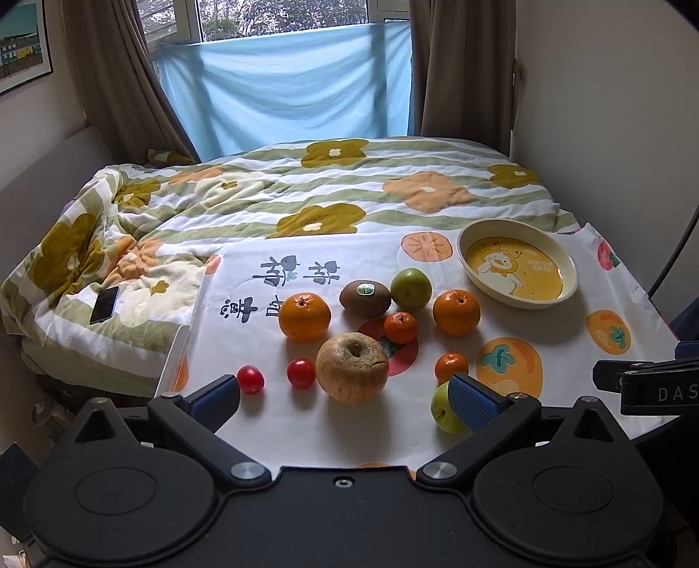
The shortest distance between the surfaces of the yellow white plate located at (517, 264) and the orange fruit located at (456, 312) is 3.2 centimetres.
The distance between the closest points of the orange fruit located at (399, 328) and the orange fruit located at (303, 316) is 6.1 centimetres.
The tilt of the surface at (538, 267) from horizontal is 3 degrees.
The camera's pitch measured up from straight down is 47 degrees.
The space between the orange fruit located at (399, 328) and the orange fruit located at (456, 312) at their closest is 2.3 centimetres.
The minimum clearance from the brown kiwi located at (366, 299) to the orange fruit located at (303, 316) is 3.0 centimetres.
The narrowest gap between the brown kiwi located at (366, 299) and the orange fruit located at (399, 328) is 1.9 centimetres.
